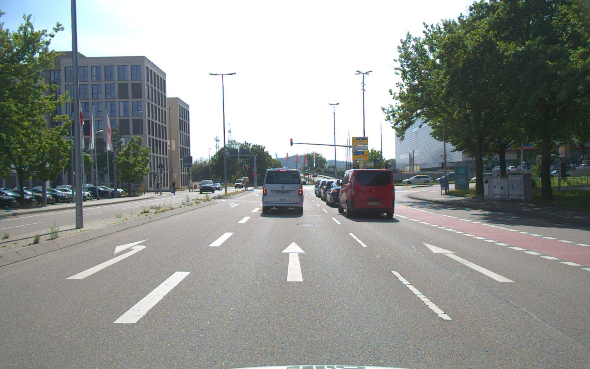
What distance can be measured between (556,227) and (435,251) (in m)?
8.05

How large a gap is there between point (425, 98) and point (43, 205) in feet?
97.4

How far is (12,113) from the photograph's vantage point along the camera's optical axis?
27.1 metres

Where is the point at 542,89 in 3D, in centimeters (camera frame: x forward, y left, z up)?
(2615, -1279, 465)

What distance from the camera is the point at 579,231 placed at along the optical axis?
15146 mm

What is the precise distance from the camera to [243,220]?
1804 cm

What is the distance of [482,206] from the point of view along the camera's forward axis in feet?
88.3

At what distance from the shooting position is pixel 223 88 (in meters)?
43.4

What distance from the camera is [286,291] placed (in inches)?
267

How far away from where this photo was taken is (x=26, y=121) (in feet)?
100

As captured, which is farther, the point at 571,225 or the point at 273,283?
the point at 571,225

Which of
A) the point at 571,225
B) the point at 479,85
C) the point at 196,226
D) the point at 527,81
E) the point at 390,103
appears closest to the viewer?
the point at 196,226

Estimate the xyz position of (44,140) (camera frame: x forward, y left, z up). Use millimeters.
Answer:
(30856, 15900, 2423)

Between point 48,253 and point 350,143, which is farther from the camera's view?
point 350,143

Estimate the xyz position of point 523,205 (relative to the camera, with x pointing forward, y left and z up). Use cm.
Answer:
(2588, -1168, -121)

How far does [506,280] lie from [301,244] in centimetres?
523

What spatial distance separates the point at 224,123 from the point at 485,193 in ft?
72.9

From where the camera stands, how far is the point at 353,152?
62.2 m

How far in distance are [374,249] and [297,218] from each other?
29.4 feet

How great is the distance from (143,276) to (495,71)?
74.1 ft

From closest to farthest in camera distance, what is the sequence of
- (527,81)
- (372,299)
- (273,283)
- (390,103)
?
(372,299)
(273,283)
(527,81)
(390,103)

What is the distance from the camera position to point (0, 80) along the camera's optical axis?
1053 inches

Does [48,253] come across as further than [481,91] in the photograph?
No
